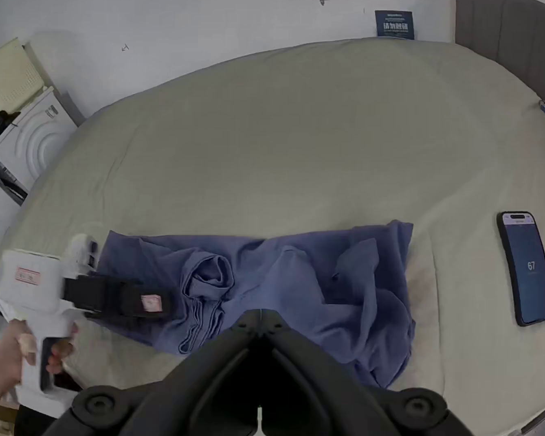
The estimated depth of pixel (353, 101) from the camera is 0.41 metres.
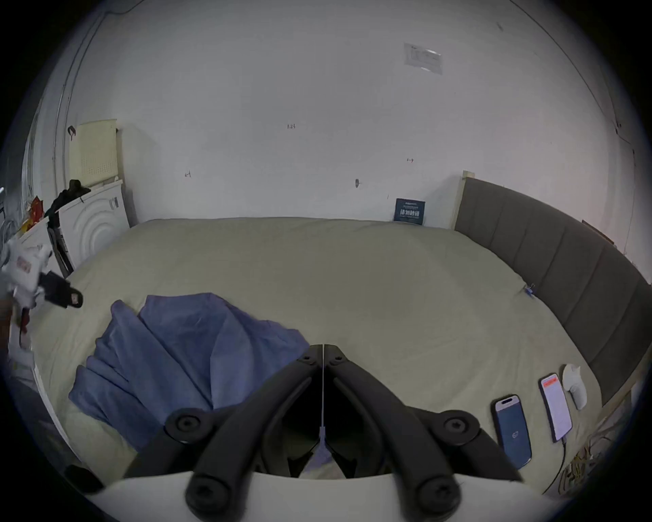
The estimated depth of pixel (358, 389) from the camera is 0.06 metres.
